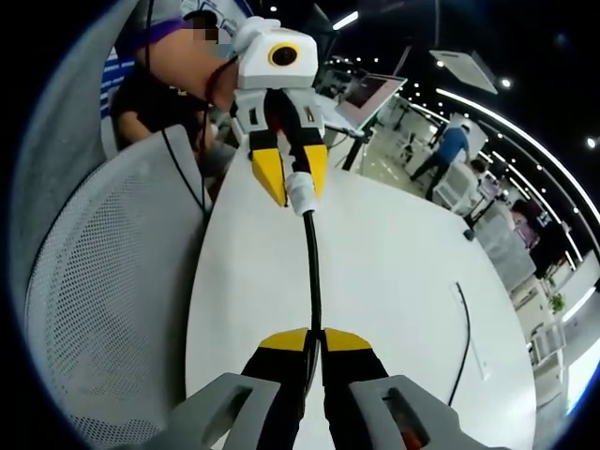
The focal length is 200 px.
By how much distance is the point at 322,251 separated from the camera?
357 millimetres

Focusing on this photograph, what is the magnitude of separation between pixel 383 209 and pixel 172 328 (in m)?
0.581

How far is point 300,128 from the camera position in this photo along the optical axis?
0.531 ft

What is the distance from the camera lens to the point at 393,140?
14.468ft

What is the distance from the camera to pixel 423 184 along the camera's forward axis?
3443 mm

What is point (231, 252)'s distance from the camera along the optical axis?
288 millimetres

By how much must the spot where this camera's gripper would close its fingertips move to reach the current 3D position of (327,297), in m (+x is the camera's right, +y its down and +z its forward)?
(0.024, 0.036, 0.168)

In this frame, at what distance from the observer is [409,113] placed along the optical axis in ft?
14.458

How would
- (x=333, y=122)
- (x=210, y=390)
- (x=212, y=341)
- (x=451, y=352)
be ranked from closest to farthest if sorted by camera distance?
(x=210, y=390), (x=212, y=341), (x=451, y=352), (x=333, y=122)

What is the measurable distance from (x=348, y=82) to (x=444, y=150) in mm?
3342

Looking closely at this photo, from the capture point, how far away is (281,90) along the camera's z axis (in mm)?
167

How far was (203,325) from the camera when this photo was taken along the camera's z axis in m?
0.199

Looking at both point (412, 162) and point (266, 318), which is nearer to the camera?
point (266, 318)

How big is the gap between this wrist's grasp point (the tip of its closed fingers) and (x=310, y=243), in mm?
56

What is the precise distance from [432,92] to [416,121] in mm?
1177

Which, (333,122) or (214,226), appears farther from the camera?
(333,122)

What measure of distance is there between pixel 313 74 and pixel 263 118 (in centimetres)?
7.2

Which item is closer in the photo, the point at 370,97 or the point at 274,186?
the point at 274,186

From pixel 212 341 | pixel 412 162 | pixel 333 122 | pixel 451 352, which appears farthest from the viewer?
pixel 412 162

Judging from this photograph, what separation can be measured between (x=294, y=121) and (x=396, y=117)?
19.710 feet

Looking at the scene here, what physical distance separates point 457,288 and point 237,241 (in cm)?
57.5

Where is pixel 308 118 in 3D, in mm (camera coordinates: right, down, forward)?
(0, -109, 166)

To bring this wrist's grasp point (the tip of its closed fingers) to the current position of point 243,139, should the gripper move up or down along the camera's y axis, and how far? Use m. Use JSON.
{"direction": "up", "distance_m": 0.142}

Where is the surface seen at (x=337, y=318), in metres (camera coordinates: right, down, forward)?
(0.043, 0.125, 0.273)

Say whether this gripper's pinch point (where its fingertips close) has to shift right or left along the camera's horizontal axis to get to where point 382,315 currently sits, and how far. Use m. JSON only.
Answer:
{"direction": "right", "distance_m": 0.120}

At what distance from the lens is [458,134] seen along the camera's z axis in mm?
2191

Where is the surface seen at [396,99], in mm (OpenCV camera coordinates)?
(2552, -3933, 4450)
